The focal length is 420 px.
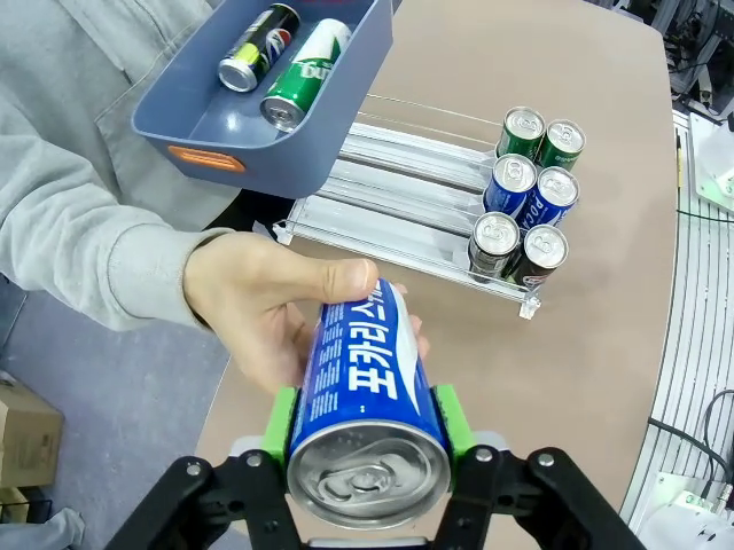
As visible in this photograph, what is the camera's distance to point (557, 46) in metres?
0.668

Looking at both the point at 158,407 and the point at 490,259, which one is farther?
the point at 158,407

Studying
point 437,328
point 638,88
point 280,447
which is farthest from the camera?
point 638,88

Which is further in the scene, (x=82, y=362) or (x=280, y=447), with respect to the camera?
(x=82, y=362)

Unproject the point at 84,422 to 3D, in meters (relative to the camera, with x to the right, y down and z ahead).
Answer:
(-1.259, 0.637, 1.444)

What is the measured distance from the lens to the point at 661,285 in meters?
0.517

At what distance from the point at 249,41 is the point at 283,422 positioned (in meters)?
0.405

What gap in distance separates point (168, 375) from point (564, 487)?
1658 mm

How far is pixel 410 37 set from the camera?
706 millimetres

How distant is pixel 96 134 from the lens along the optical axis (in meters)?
0.369

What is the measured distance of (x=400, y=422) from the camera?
0.106 metres

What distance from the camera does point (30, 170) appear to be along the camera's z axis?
276 millimetres

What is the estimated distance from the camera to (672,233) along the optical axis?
21.15 inches

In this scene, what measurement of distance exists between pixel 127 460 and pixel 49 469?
499mm

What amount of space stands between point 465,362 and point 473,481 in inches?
17.63

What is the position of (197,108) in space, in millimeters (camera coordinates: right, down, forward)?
(-186, -186, 397)

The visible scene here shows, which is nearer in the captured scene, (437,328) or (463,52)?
(437,328)

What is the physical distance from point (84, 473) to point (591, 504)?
2006mm

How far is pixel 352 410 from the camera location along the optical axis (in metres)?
0.109

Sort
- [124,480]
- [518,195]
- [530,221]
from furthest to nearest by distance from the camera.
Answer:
1. [124,480]
2. [530,221]
3. [518,195]

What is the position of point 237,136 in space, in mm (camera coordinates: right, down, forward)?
(-132, -144, 388)

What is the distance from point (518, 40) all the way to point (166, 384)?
63.36 inches

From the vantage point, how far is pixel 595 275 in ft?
1.756
